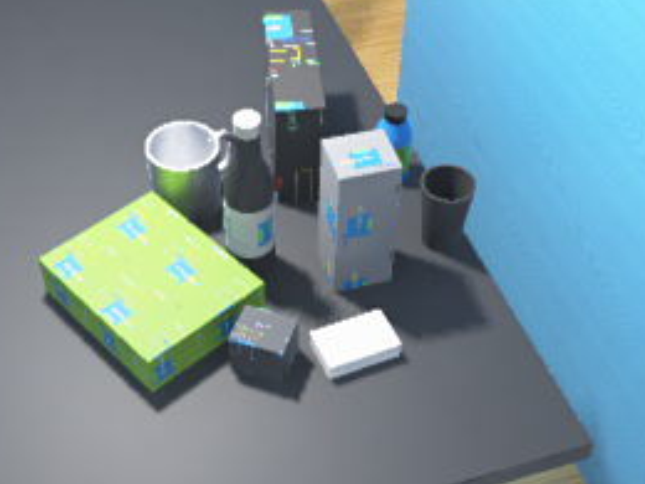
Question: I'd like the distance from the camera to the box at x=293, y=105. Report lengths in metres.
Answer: about 1.3 m

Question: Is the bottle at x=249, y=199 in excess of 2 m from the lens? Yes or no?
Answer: no

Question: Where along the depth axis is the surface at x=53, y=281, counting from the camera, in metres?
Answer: about 1.3 m

